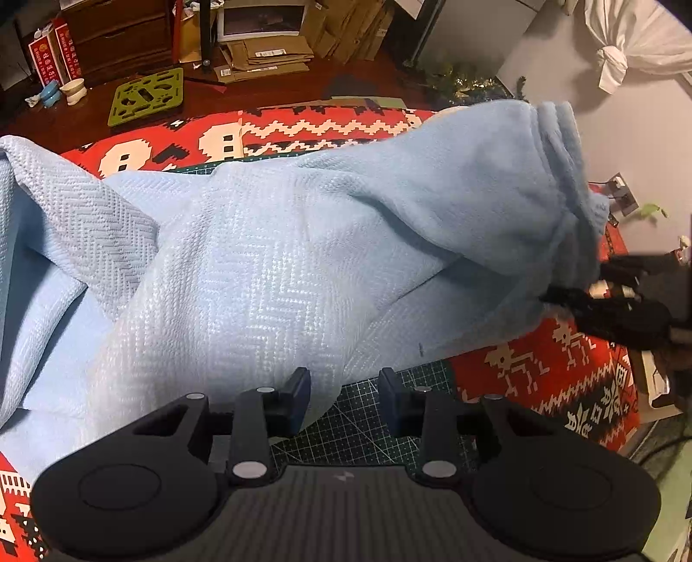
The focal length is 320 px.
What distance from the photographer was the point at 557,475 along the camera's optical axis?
0.173 feet

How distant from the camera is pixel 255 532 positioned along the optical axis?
46mm

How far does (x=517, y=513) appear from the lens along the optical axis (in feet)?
0.151

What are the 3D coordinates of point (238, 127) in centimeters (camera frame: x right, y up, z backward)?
(-12.9, 20.9, -33.2)

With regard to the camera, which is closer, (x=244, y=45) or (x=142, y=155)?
(x=142, y=155)

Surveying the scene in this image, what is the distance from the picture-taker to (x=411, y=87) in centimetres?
125.3

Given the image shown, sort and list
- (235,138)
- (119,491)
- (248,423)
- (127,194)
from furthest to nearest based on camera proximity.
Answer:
(235,138)
(127,194)
(248,423)
(119,491)

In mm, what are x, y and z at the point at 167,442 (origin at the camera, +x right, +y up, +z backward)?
(-44, -35, -65)

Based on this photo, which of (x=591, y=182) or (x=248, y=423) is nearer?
(x=248, y=423)

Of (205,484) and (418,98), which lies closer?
(205,484)

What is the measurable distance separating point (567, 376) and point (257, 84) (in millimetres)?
1378

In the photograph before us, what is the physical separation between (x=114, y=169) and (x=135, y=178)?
0.065 metres

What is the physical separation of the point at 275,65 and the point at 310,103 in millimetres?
322

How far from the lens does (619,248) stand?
90.9cm

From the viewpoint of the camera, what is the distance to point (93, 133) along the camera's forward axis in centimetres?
82.5

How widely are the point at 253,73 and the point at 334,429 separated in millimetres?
1393

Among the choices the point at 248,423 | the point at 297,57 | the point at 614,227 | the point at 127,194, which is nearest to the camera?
the point at 248,423

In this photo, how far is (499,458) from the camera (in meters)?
0.062

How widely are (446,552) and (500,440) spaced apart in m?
0.036

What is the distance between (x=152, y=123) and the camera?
2.906ft

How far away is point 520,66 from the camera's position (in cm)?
123.0

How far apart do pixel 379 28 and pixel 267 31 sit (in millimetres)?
564

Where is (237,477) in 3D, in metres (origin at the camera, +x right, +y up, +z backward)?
(-0.024, -0.038, -0.059)
